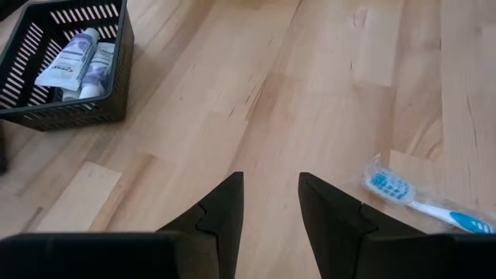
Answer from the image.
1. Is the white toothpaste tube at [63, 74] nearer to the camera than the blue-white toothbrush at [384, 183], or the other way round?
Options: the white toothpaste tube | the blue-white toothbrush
the blue-white toothbrush
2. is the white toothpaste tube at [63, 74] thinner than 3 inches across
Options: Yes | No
Yes
